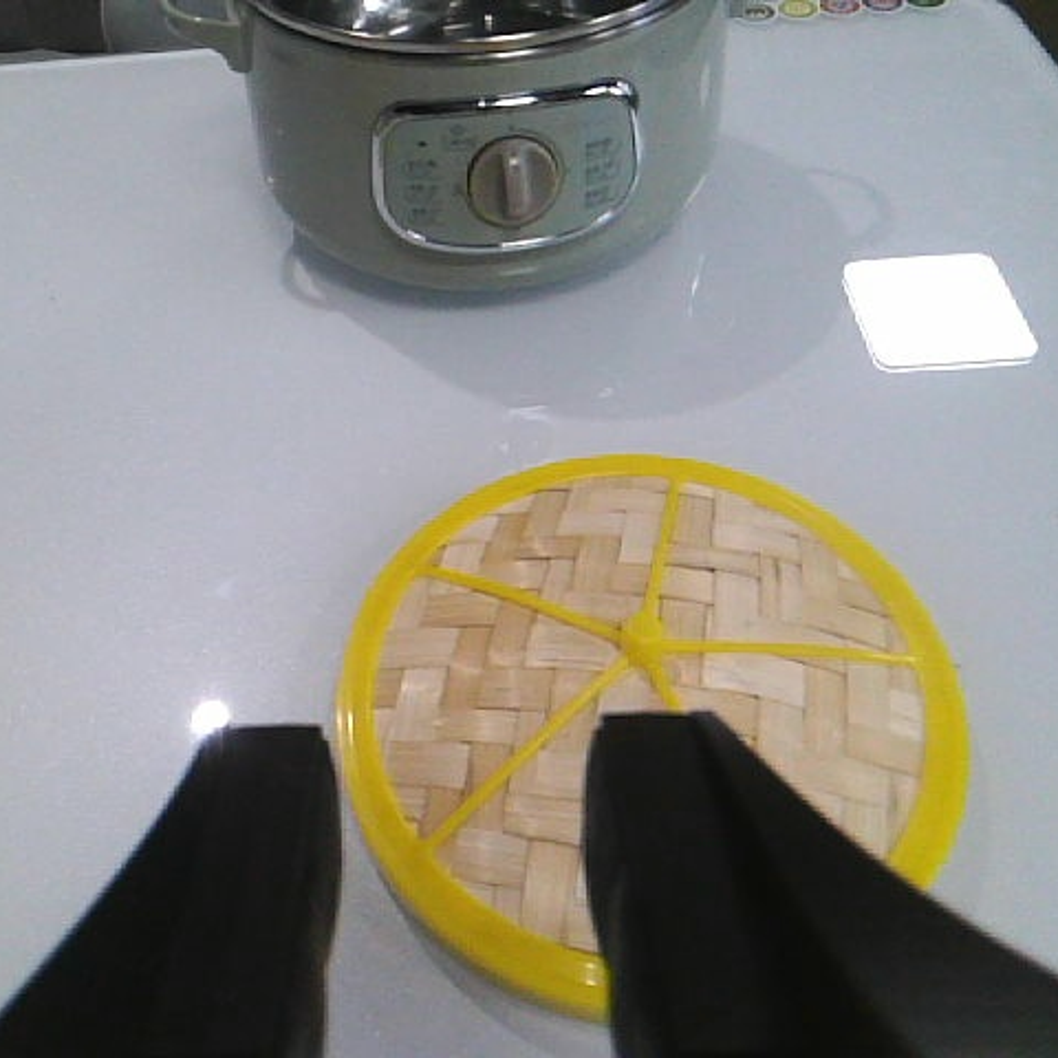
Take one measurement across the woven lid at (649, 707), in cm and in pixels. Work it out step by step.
Physical size ~ 22.0 cm
Opposite edges: (362, 826), (916, 598)
Apparent size = sqrt((916 - 362)**2 + (826 - 598)**2) = 599 px
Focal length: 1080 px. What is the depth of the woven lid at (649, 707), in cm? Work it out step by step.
Depth = focal length * physical size / apparent size = 1080 * 22.0 / 599 = 39.7 cm
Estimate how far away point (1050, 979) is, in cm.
6.9
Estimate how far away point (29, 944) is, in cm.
36.4
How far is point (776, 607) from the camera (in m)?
0.39
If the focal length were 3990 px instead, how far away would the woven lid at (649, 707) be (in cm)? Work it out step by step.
Depth = focal length * physical size / apparent size = 3990 * 22.0 / 599 = 146.5 cm
